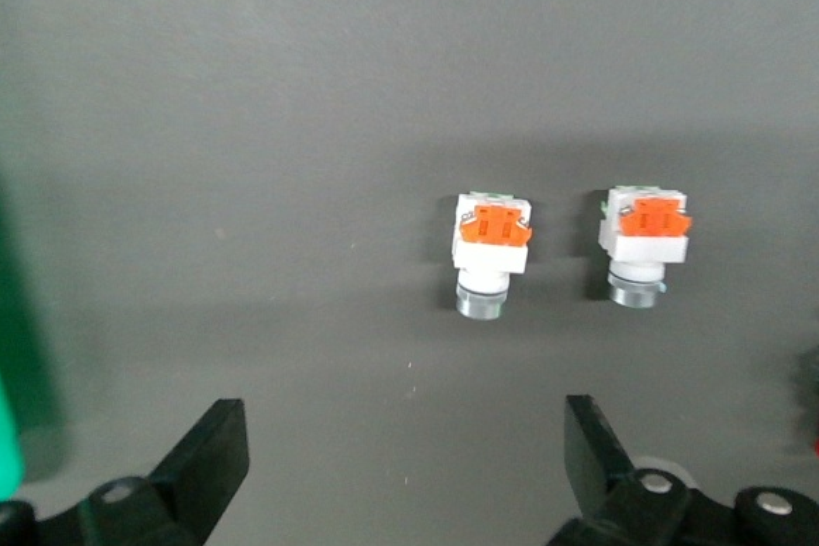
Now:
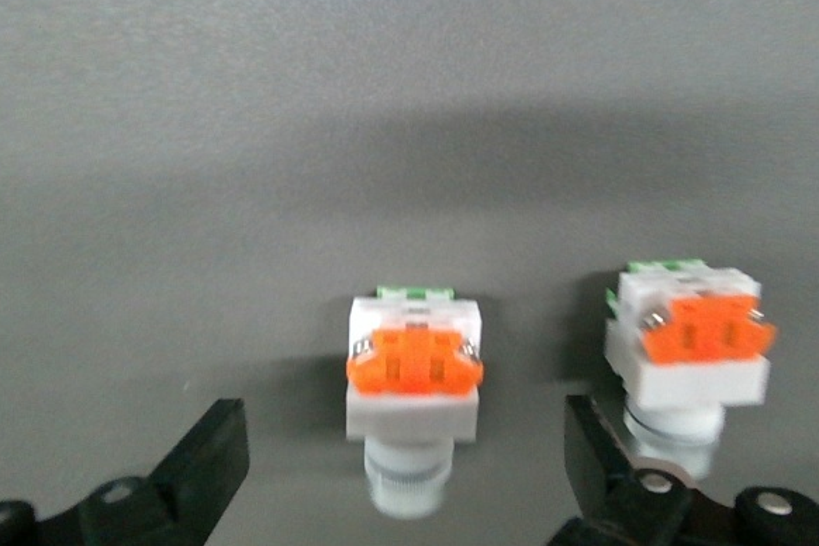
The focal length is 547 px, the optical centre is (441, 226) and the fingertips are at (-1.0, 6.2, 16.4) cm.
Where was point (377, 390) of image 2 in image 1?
[473, 240]
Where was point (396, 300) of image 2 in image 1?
[483, 196]
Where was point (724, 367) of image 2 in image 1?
[663, 240]
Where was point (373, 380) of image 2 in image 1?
[472, 234]
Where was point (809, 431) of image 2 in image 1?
[719, 297]
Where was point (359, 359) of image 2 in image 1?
[465, 221]
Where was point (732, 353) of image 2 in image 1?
[667, 232]
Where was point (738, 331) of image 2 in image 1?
[670, 219]
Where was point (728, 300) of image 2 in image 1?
[666, 201]
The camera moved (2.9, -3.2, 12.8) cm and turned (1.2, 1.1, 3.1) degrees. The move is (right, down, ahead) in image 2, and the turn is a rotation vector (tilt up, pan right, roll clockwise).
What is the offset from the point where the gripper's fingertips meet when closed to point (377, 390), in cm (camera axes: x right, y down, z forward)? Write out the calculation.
Match in image 1: (473, 240)
Lens distortion: small
Without the rotation = (473, 240) rotated by (-1.2, -1.1, -3.1) degrees = (464, 250)
Shift in y = 250 - 390 = -140 px
Pixels from centre = 250 - 226 = 24 px
Depth = (focal length · move down - pixels from centre · move ahead) / shift = (547 · (-3.2) - 24 · 12.8) / (-140) = (-1750.4 - 307.2) / (-140) = -2057.6 / (-140) = 14.7 cm
Right of the camera = (x - centre x) · depth / focal length = (377 - 441) · 14.7 / 547 = -1.7 cm
Down from the camera = (y - centre y) · depth / focal length = (390 - 226) · 14.7 / 547 = 4.4 cm
From the fingertips = (right, down, depth) - fingertips = (-1.7, 4.4, 14.7) - (-1.0, 6.2, 16.4) = (-0.7, -1.8, -1.7) cm
Between the fingers? no
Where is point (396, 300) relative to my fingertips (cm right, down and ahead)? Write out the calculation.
Match in image 1: (483, 196)
Lens distortion: small
Without the rotation = (483, 196) rotated by (-1.2, -1.1, -3.1) degrees = (471, 206)
Shift in y = 206 - 300 = -94 px
Pixels from centre = 206 - 226 = -20 px
Depth = (focal length · move down - pixels from centre · move ahead) / shift = (547 · (-3.2) - (-20) · 12.8) / (-94) = (-1750.4 - (-256)) / (-94) = -1494.4 / (-94) = 15.9 cm
Right of the camera = (x - centre x) · depth / focal length = (396 - 441) · 15.9 / 547 = -1.3 cm
Down from the camera = (y - centre y) · depth / focal length = (300 - 226) · 15.9 / 547 = 2.2 cm
From the fingertips = (right, down, depth) - fingertips = (-1.3, 2.2, 15.9) - (-1.0, 6.2, 16.4) = (-0.3, -4.0, -0.5) cm
Between the fingers? no
